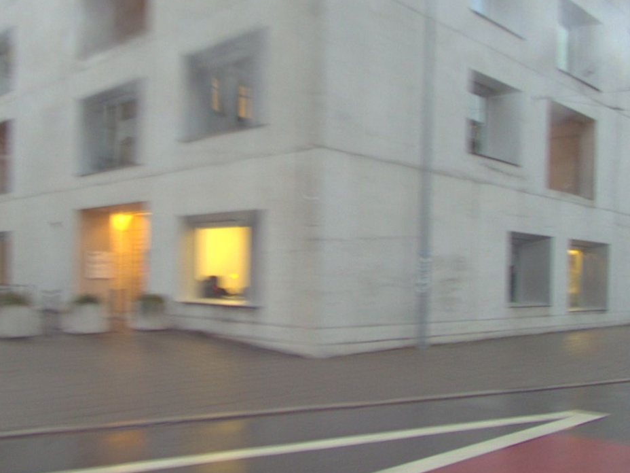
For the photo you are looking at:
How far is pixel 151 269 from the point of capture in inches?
634

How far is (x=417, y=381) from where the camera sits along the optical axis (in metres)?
10.9

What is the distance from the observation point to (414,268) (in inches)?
590

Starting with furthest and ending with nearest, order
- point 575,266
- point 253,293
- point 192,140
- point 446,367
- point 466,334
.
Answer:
point 575,266
point 466,334
point 192,140
point 253,293
point 446,367

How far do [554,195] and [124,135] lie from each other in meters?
12.7

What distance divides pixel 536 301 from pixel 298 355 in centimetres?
996

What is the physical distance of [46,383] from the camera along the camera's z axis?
855 cm

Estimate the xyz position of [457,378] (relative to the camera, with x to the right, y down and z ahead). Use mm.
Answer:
(2286, 2240, 11338)

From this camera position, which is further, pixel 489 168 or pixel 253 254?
pixel 489 168

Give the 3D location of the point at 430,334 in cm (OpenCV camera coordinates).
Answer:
(249, 210, 1538)

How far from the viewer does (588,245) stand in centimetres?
2323

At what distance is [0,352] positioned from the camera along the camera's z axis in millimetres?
10373

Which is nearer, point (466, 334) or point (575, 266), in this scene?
point (466, 334)

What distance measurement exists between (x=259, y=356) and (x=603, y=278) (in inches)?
618

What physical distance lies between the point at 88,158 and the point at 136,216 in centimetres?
226

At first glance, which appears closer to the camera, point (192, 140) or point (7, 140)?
point (192, 140)

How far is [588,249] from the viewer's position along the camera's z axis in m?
23.4

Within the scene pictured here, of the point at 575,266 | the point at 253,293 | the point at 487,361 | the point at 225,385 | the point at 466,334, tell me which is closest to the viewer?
the point at 225,385

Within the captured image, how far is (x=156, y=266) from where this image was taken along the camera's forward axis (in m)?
16.0

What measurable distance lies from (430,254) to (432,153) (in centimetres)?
212

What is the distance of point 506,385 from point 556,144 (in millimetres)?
14779

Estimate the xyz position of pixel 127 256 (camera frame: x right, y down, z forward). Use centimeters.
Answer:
(-569, 58, 1990)

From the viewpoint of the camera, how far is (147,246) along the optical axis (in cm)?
1623
